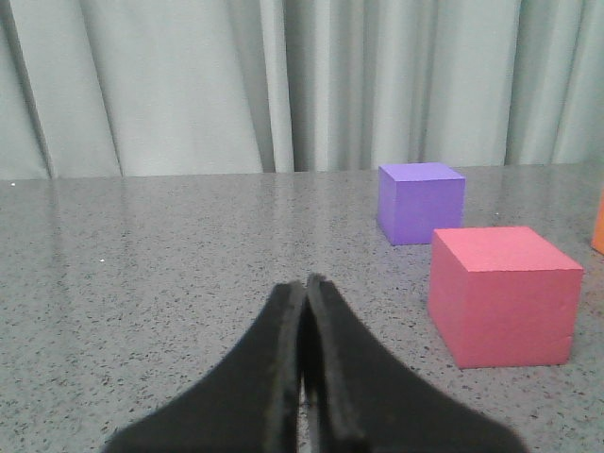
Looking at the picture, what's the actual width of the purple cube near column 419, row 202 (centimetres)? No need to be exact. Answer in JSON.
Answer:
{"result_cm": 8}
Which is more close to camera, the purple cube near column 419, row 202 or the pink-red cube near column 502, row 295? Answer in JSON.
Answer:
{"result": "pink-red cube"}
